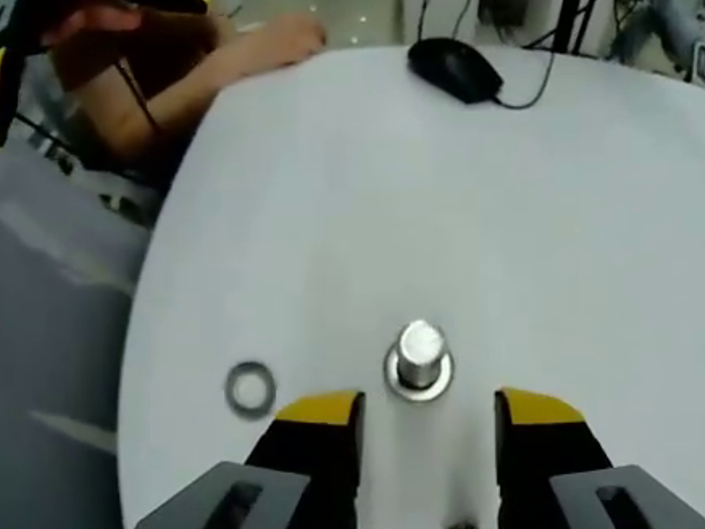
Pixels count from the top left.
lens-to-large upright bolt @ (418, 358) distance: 12 cm.
proximity winner point (300, 336) vs point (528, 105): Point (300, 336).
closest to lens, point (588, 200) or point (609, 23): Point (588, 200).
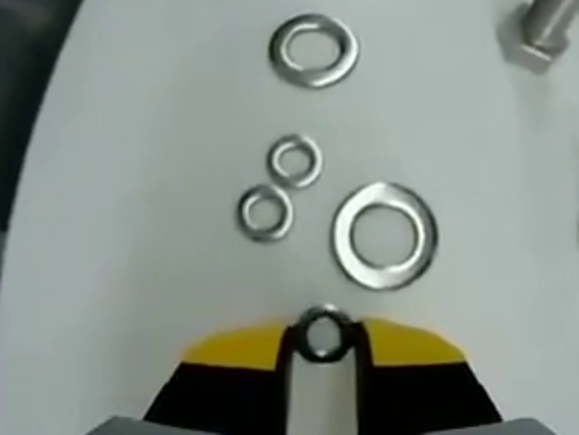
lens-to-point (515, 147) distance: 15 cm.
closest to lens, point (11, 127) or the small silver steel washer @ (327, 319): The small silver steel washer @ (327, 319).
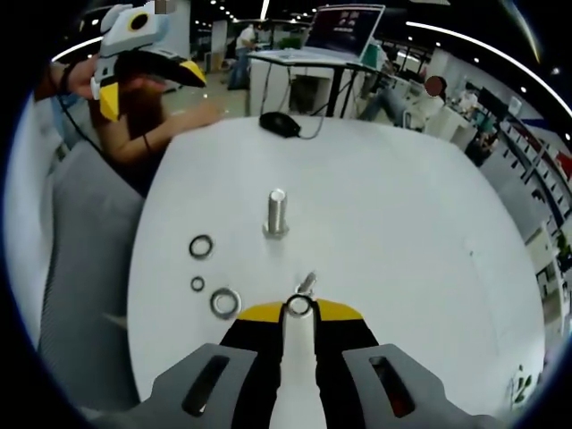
lens-to-point (411, 138) distance: 53 cm.
closest to lens, point (227, 164) or point (281, 237): Point (281, 237).
